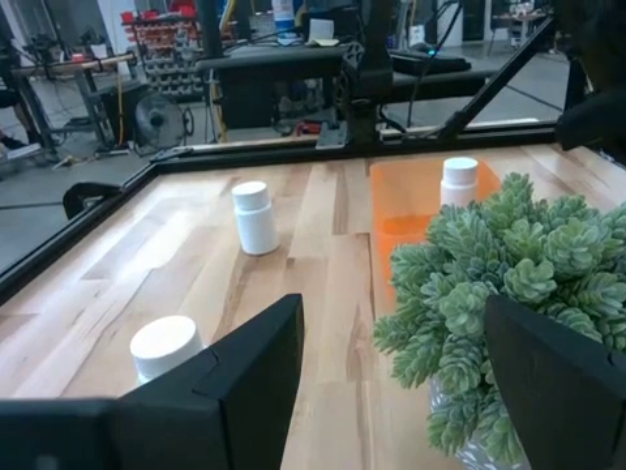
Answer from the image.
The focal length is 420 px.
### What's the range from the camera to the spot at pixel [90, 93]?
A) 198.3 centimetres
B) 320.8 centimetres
B)

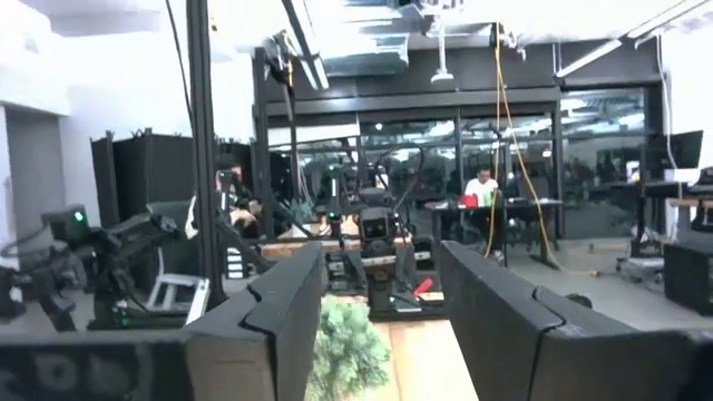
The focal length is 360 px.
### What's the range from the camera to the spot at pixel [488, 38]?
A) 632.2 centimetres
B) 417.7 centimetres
B)

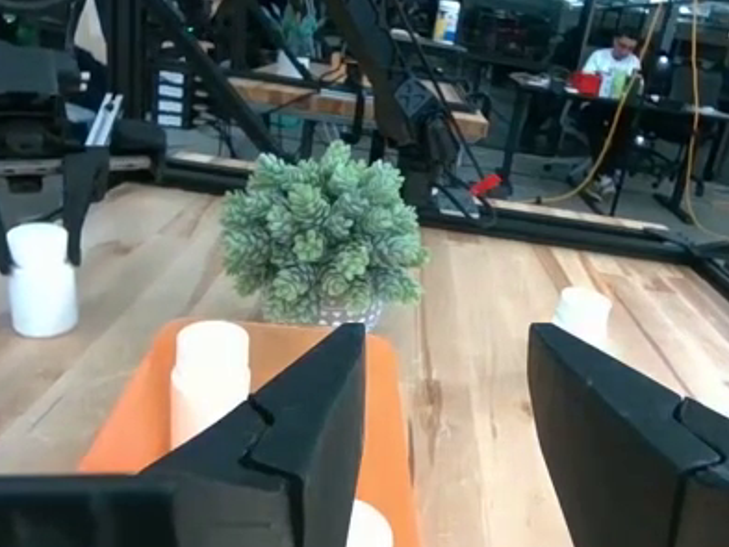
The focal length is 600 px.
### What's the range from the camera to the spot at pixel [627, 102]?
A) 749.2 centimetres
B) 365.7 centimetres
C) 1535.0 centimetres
B)

